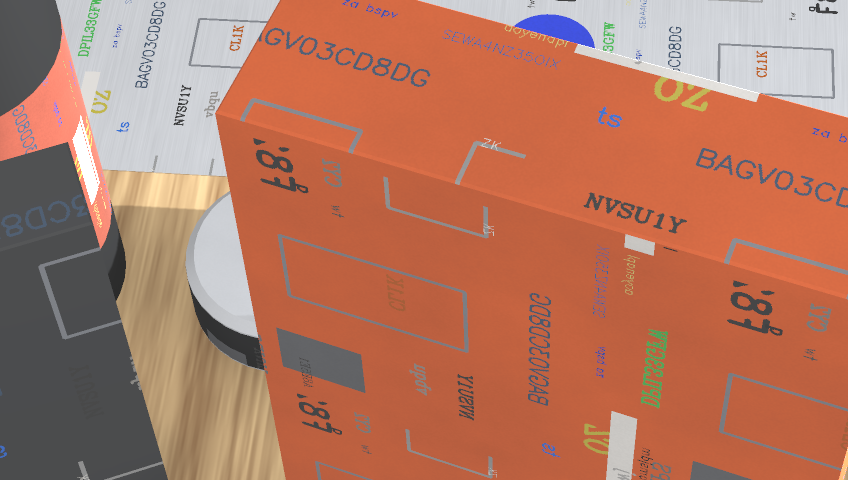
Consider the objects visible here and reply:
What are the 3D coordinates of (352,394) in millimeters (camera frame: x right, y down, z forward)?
(-24, 52, 676)

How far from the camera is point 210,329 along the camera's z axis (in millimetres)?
847

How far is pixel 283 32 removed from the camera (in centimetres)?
58.8

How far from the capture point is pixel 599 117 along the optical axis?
22.25 inches

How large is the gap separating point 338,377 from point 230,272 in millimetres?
181

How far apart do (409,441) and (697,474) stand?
0.352 feet

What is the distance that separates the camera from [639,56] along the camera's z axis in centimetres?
186.5

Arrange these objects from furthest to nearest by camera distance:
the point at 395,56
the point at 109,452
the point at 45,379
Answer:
1. the point at 109,452
2. the point at 45,379
3. the point at 395,56

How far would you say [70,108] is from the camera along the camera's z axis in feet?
2.553

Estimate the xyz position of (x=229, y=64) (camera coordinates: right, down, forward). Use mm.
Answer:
(-182, -164, 1878)

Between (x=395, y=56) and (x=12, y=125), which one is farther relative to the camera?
(x=12, y=125)

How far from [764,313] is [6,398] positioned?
0.995ft

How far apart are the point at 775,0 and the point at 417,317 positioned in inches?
52.96

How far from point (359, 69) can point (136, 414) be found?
0.235 metres

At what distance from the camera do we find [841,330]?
54.0 cm

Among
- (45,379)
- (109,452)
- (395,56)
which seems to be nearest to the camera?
(395,56)

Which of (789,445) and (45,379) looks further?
(45,379)

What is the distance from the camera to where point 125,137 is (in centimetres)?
183.2

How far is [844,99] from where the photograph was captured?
182.7cm

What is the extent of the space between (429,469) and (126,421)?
0.132 metres

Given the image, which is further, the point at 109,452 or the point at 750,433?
the point at 109,452

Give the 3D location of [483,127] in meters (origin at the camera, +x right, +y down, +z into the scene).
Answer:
(0.017, -0.032, 0.565)

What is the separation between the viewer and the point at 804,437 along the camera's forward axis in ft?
1.935
